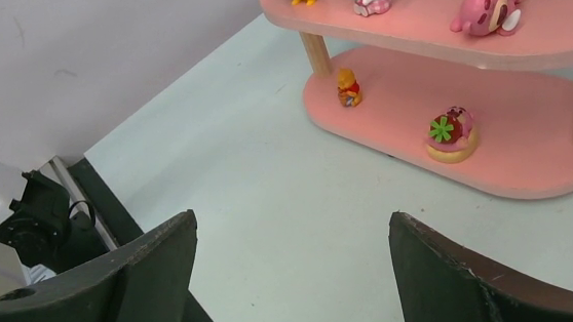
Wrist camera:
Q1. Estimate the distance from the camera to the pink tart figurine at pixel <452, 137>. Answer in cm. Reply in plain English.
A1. Seen from the camera, the pink tart figurine at pixel <452, 137> lies at a depth of 40.7 cm.

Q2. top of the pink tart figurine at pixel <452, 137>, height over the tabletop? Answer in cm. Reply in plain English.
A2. Measured up from the tabletop, the highest point of the pink tart figurine at pixel <452, 137> is at 8.2 cm.

